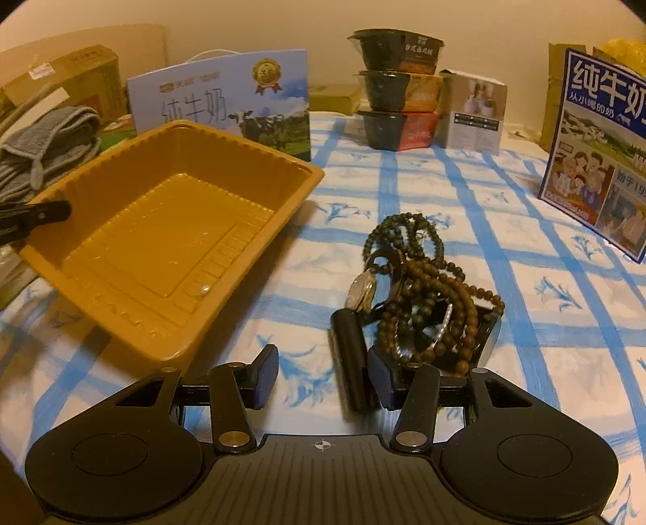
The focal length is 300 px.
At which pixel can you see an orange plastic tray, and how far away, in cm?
[162,226], 28.5 cm

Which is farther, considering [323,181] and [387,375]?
[323,181]

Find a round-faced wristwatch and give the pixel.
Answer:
[362,289]

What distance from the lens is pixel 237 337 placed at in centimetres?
20.6

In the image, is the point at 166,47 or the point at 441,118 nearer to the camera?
the point at 441,118

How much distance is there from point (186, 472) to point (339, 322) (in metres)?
0.15

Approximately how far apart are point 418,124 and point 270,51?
1.123 feet

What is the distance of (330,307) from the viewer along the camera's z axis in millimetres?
230

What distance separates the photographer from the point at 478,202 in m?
0.38

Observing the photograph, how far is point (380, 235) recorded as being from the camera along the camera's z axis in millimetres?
301

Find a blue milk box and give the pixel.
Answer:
(598, 150)

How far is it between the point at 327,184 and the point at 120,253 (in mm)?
285

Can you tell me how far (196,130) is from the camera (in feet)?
1.05

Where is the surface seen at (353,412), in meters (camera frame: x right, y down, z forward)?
(0.019, 0.077, 0.163)

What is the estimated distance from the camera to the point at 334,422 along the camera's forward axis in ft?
0.52

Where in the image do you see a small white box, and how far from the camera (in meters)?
[477,115], 0.522 meters

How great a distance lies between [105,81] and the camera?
0.57m

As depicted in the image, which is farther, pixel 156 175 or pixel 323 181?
pixel 323 181

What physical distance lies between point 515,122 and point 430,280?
4.111ft

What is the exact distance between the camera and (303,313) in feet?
0.74

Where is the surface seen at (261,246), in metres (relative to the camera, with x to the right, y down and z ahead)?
(-0.042, -0.023, 0.209)
